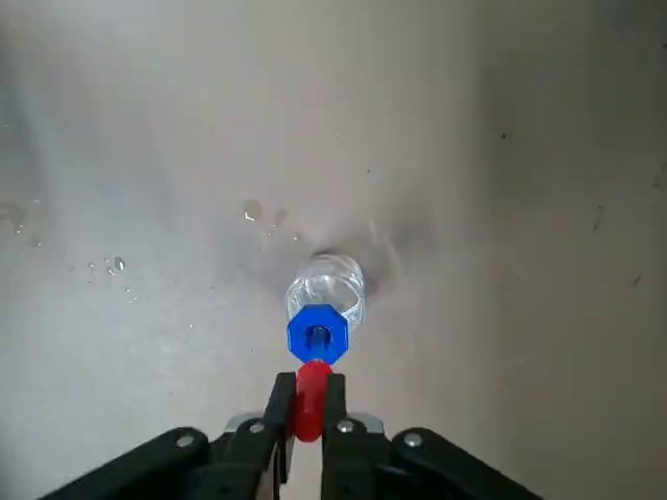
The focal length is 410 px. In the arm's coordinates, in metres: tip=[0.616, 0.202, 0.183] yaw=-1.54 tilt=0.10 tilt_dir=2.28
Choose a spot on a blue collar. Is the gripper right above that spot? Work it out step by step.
Blue collar: at (317, 334)
Going straight down, the gripper lands at: (316, 379)
Error right in the picture ≈ -0.007 m
Error up in the picture ≈ -0.006 m (measured in the arm's xy plane; from this camera angle, the point appears above the landing spot)
Picture right, in the arm's axes = (cos(yaw), sin(yaw)) = (cos(-1.54), sin(-1.54)) = (0.031, -1.000)
Picture up, in the arm's axes = (-sin(yaw), cos(yaw)) = (1.000, 0.031)
Move = error right * picture right + error up * picture up = -0.007 * (0.031, -1.000) + (-0.006) * (1.000, 0.031) = (-0.006, 0.007) m
Goal = tip + move = (0.616, 0.202) + (-0.006, 0.007) = (0.610, 0.209) m
Distance to move = sqrt((-0.006)^2 + 0.007^2) = 0.009 m
Lined up (within 0.02 m)? 0.009 < 0.02, so yes
